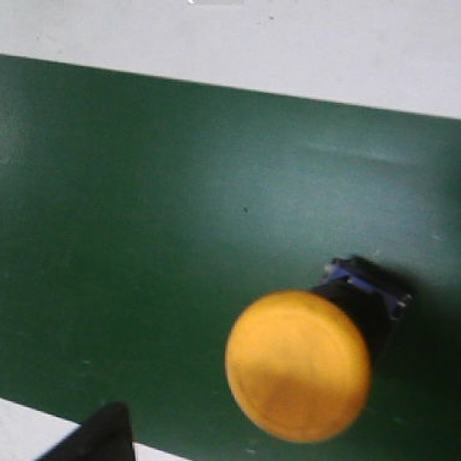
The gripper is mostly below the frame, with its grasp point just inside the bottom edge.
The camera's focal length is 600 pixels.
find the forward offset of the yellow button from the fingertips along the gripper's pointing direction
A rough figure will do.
3 centimetres in the pointing direction.
